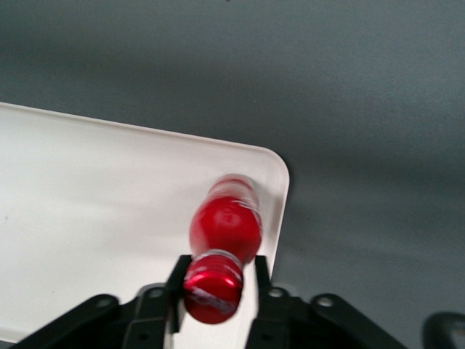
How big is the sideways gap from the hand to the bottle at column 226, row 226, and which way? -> 0.4cm to the right
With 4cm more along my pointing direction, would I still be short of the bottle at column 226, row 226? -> no
